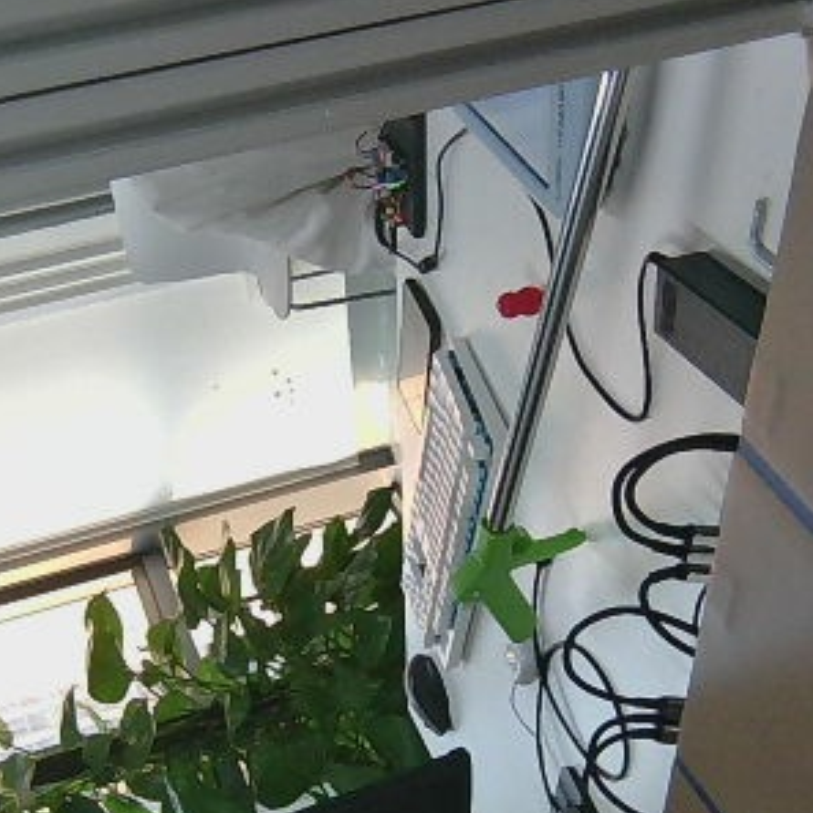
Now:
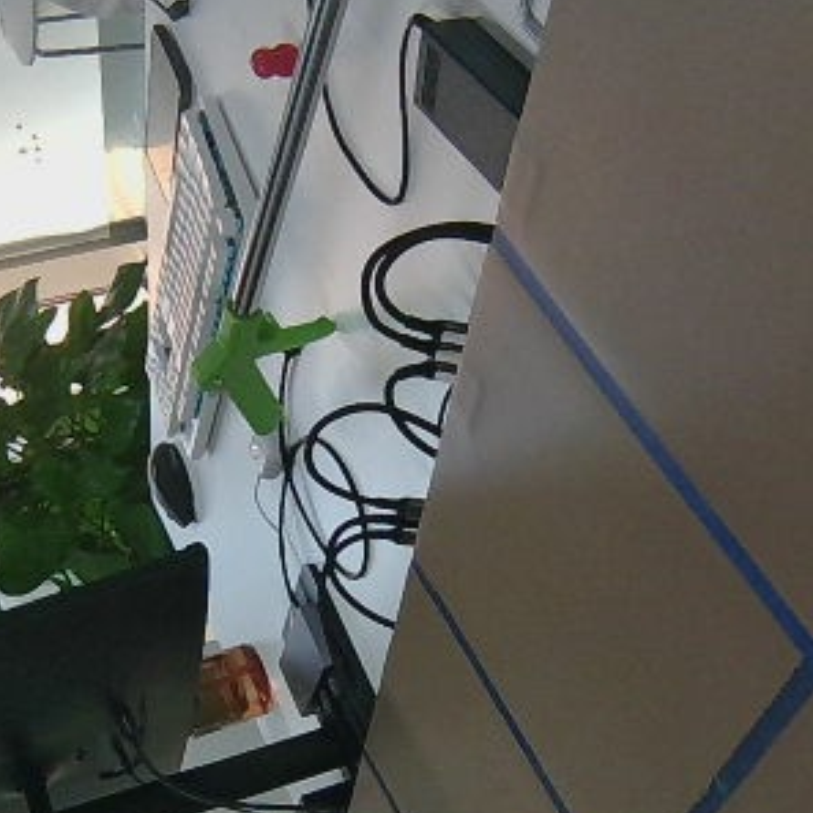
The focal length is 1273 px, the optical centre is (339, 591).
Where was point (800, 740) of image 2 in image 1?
out of view
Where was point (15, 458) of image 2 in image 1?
[274, 676]
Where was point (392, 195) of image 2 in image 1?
[637, 414]
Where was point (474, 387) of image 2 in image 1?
[730, 587]
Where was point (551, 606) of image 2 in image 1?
out of view
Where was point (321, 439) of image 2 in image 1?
[577, 643]
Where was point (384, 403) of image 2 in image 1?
[639, 606]
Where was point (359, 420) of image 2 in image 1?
[614, 623]
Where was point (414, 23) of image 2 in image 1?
[650, 260]
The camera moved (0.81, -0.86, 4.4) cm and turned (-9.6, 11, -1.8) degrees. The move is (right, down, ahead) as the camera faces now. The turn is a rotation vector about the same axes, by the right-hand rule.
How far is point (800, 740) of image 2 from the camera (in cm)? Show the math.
In image 1: out of view, so can't triangulate
Estimated depth ≈ 47.1 cm
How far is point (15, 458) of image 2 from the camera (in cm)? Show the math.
In image 1: (274, 676)
Lens distortion: small
Without the rotation = (274, 676) rotated by (9.6, -11, 1.8) degrees = (23, 455)
Shift in x = 23 − 15 = 8 px, too small to triangulate
Estimated depth ≈ 297.5 cm
